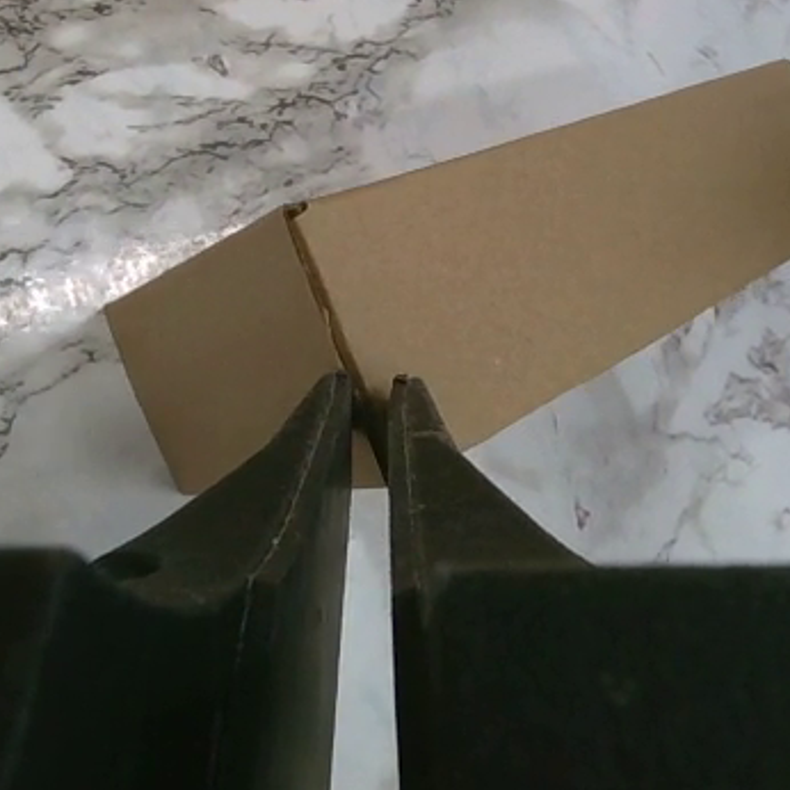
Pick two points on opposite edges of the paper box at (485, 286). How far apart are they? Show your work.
Actual size ≈ 5.0 cm
Edges: (448, 160), (524, 416)
Size in the image = √((524 - 448)² + (416 - 160)²) = 267 px
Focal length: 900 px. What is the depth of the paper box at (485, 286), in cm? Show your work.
Distance from the camera = focal length · actual size / size in the image = 900 · 5.0 / 267 = 16.9 cm
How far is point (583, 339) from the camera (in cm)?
17.9
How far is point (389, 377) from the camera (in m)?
0.15
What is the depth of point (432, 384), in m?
0.15
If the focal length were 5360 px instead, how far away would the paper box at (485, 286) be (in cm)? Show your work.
Distance from the camera = focal length · actual size / size in the image = 5360 · 5.0 / 267 = 100.4 cm
